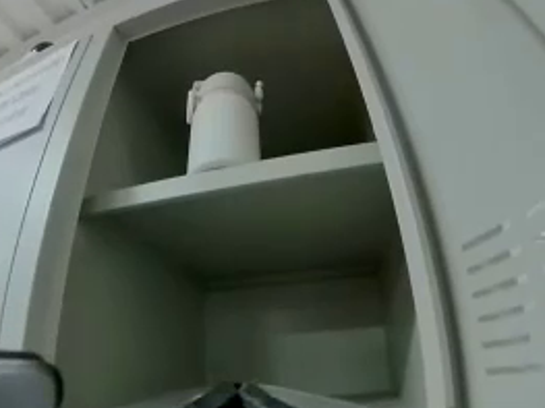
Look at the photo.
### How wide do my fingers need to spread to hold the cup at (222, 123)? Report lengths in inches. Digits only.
2.8

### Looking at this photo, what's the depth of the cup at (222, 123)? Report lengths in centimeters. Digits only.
27.8

